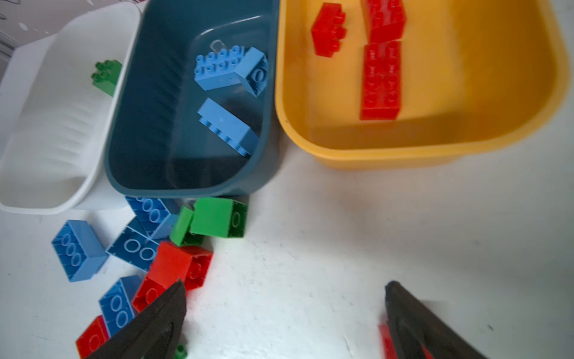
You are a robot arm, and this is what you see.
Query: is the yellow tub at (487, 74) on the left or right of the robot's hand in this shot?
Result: right
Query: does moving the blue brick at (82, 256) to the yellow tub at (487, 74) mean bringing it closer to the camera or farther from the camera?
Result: closer
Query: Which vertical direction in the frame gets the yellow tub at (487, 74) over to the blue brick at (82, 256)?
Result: down
